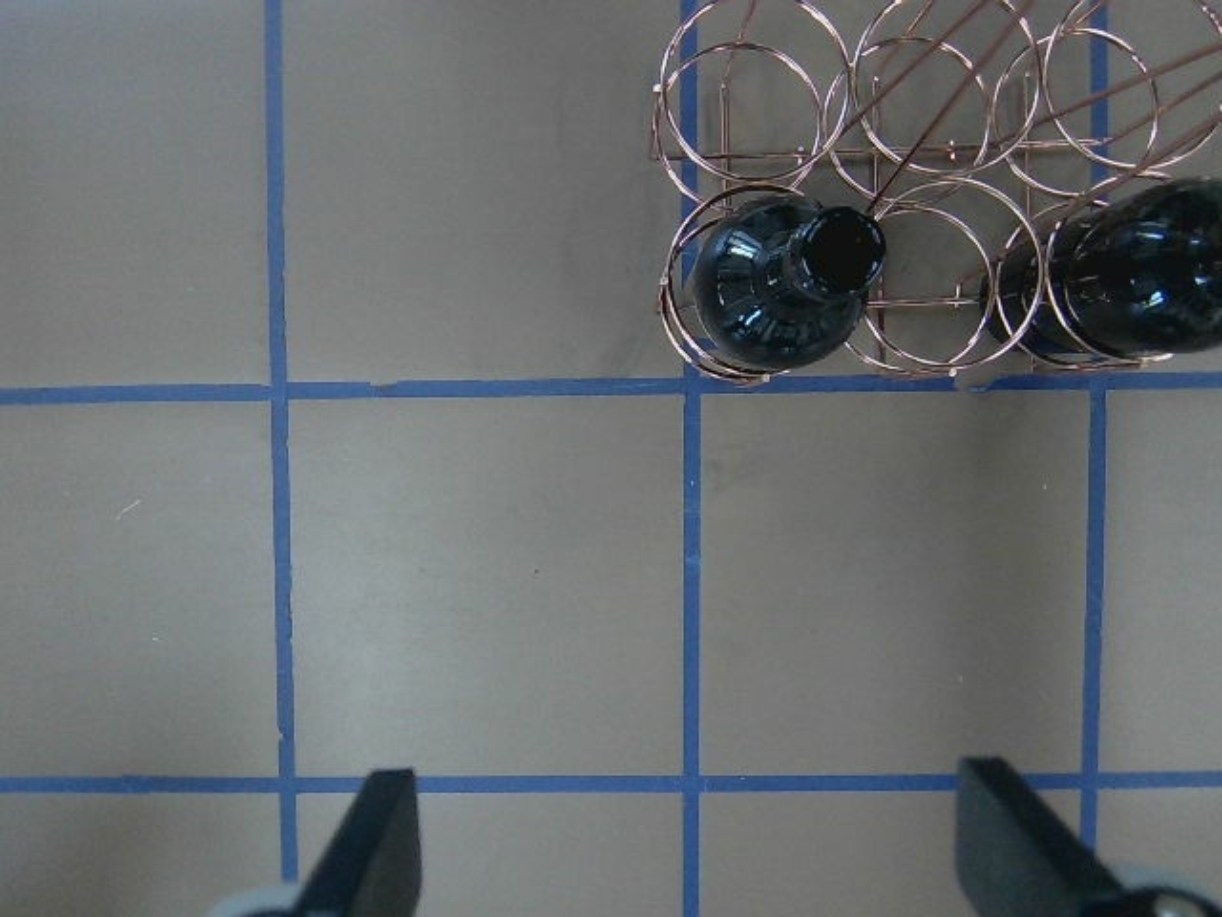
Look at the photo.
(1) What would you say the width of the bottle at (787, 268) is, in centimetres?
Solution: 6.9 cm
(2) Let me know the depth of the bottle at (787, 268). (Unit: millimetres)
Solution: 283 mm
